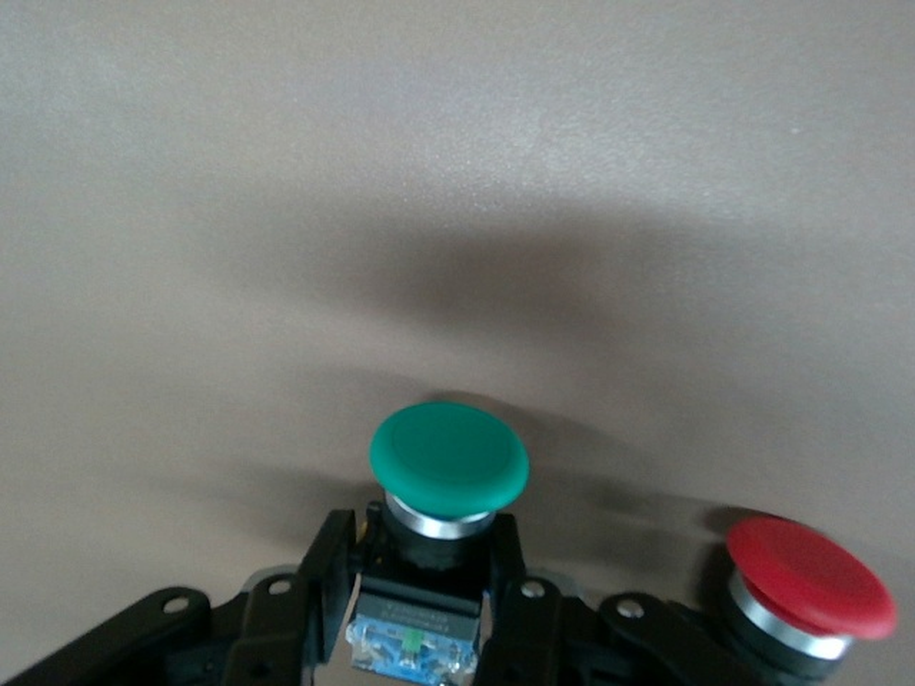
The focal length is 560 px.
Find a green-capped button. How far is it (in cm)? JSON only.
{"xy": [443, 456], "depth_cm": 12.9}
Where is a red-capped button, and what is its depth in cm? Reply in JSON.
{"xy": [802, 578], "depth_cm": 13.4}
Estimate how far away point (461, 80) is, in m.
0.145
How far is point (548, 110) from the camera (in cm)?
14.3
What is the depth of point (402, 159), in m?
0.152
